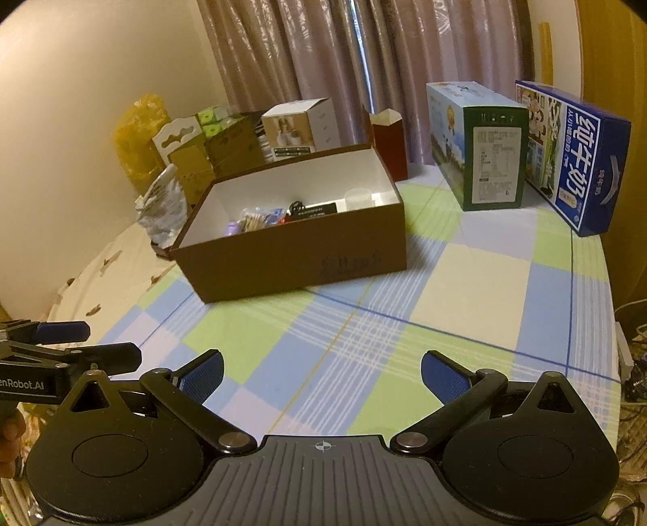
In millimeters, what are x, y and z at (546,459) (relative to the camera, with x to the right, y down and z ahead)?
(46, 37, 41)

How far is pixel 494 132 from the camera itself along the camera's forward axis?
1.308 ft

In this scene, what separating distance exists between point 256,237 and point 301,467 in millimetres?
371

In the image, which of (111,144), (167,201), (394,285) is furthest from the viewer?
(111,144)

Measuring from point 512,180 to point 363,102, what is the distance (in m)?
1.190

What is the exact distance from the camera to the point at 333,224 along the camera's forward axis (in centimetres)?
38.7

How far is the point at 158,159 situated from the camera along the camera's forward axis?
1.362m

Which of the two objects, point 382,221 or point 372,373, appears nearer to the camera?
point 372,373

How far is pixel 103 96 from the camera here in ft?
3.700

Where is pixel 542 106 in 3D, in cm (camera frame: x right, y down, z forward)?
(42.2, -33.3, 39.4)

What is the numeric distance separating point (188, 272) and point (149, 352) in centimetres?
15.1

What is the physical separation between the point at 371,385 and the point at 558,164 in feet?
1.706

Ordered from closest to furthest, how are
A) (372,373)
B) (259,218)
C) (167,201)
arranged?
1. (372,373)
2. (259,218)
3. (167,201)

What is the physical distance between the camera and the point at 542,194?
0.498 meters

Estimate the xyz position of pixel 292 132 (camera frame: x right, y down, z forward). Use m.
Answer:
(-0.071, -0.348, 0.657)

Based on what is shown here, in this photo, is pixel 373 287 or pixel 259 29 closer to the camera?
pixel 373 287

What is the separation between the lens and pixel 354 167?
577 millimetres

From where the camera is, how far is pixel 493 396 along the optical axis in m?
0.072

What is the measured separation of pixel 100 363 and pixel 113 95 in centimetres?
185.8

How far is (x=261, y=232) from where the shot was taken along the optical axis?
1.289ft

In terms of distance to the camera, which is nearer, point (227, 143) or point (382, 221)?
point (382, 221)

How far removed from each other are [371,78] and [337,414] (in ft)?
4.895

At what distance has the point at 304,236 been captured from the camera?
1.308 feet
